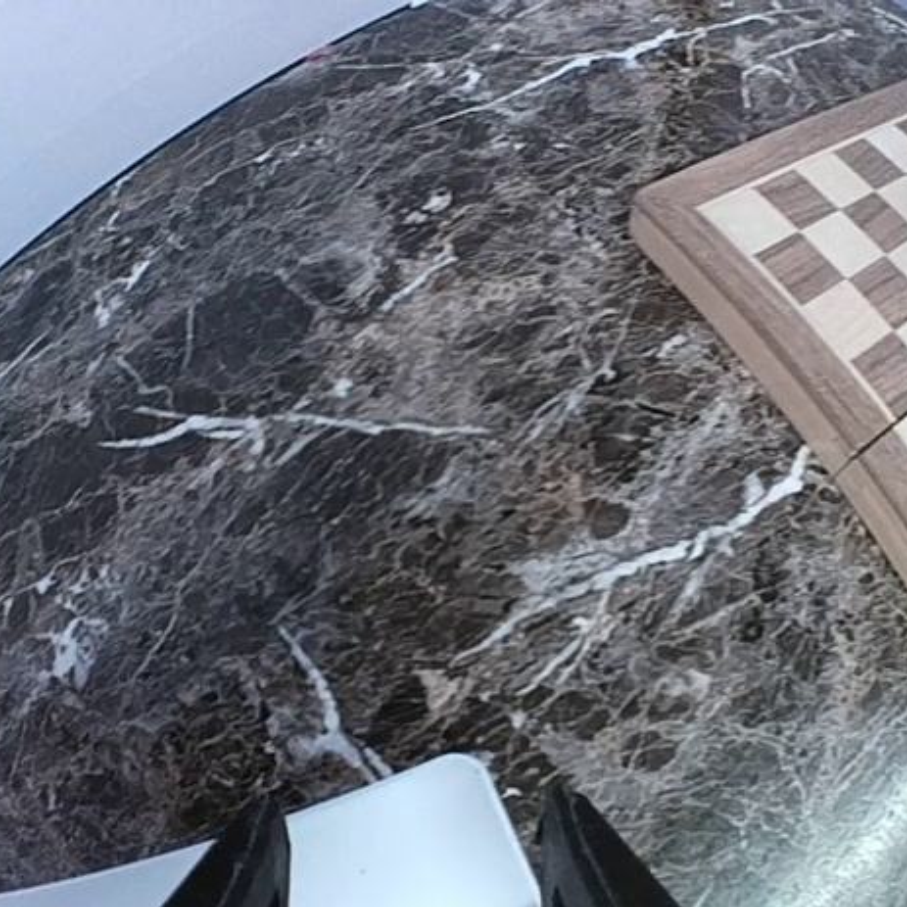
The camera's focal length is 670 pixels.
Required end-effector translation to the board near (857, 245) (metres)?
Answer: right by 0.195 meters, up by 0.082 meters, forward by 0.191 meters
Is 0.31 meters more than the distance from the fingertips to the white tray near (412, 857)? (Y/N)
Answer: Y
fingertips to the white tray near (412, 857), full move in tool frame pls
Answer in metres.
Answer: right by 0.002 meters, down by 0.111 meters, forward by 0.068 meters
